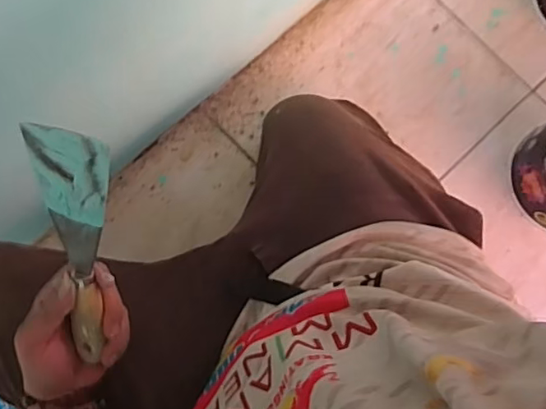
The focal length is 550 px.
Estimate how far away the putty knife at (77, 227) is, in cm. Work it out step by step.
Edge pixels: (38, 123), (98, 361)
Real size across the line of sight ≈ 17.9 cm
Size in the image = √((98 − 38)² + (361 − 123)²) = 245 px
Depth = focal length × real size ÷ size in the image = 550 × 17.9 ÷ 245 = 40.2 cm
